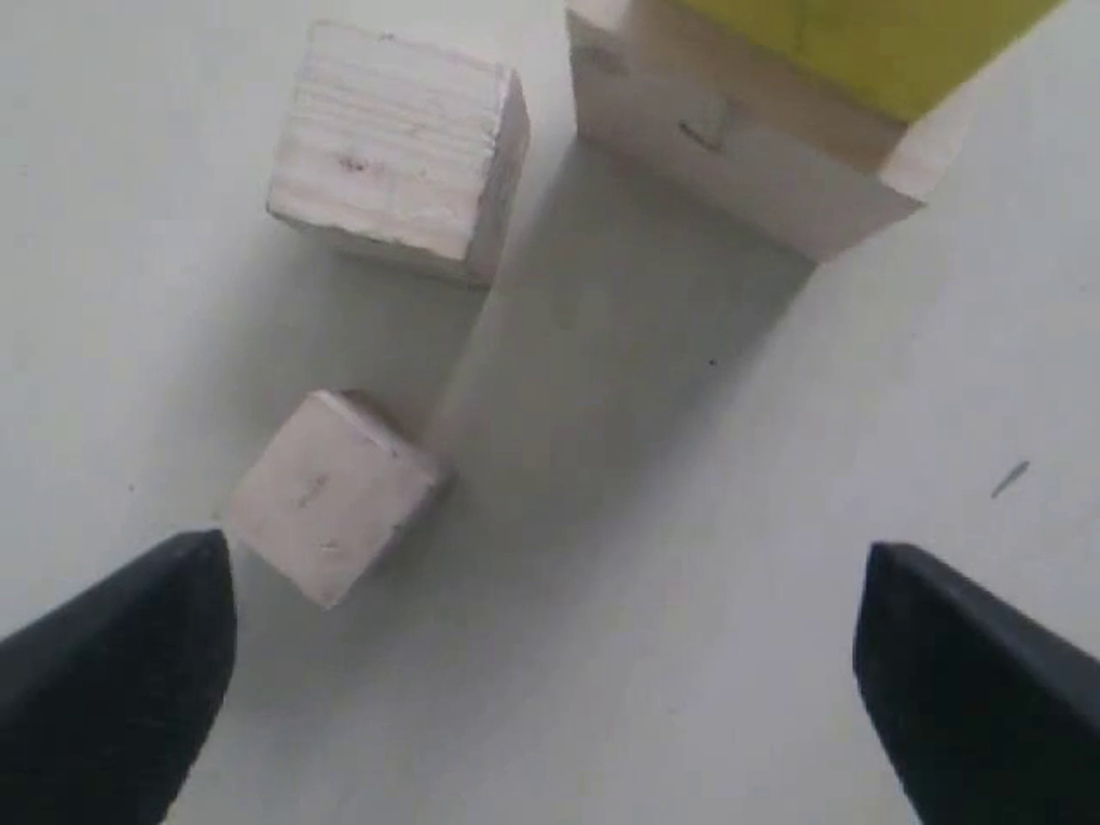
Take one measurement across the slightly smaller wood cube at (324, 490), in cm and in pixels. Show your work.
Real size ~ 3.9 cm
Edges: (270, 444), (389, 545)
Size in pixels = sqrt((389 - 270)**2 + (545 - 444)**2) = 156 px
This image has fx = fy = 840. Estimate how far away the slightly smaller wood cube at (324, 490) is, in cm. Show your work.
Depth = focal length * real size / size in pixels = 840 * 3.9 / 156 = 21.0 cm
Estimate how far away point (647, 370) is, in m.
0.243
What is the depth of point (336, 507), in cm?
20.7
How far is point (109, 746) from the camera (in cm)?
8.9
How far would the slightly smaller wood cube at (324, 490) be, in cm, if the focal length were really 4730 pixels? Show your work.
Depth = focal length * real size / size in pixels = 4730 * 3.9 / 156 = 118.2 cm
